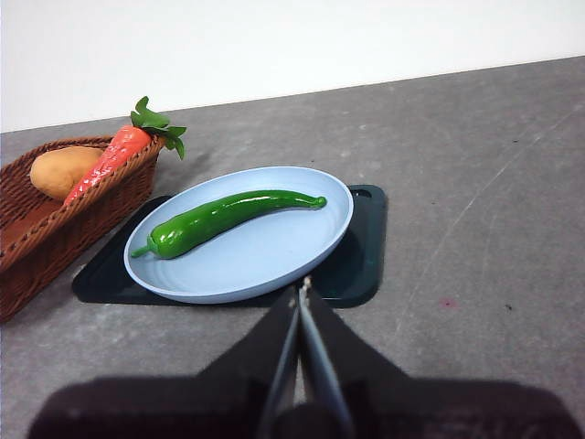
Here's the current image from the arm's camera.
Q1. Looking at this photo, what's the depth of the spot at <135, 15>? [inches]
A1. ~28.3in.

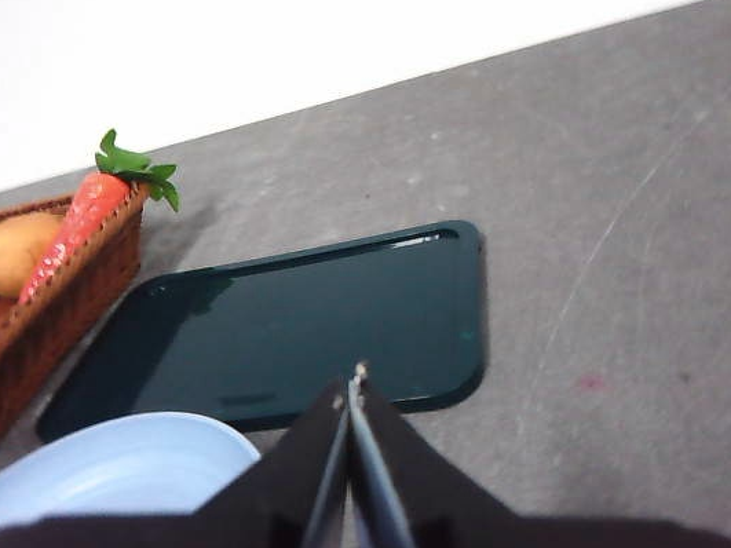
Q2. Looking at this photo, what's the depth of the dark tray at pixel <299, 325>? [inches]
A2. ~14.8in.

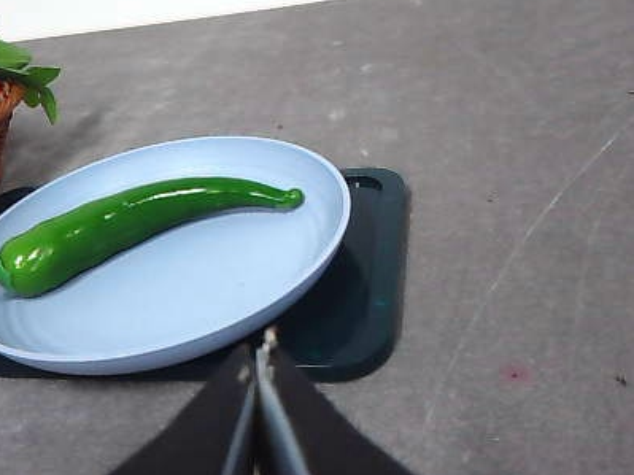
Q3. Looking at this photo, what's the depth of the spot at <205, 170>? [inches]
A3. ~16.3in.

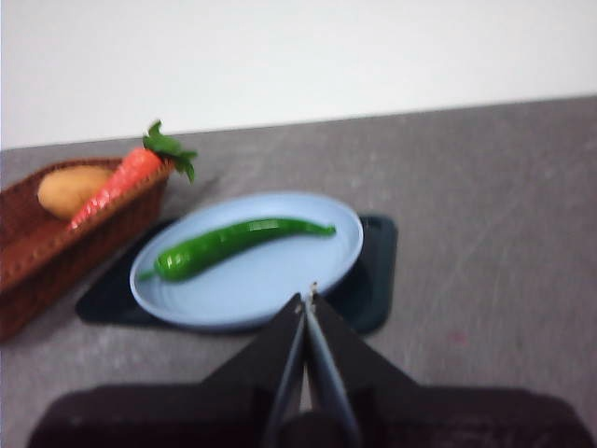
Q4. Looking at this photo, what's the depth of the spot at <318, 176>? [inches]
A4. ~21.3in.

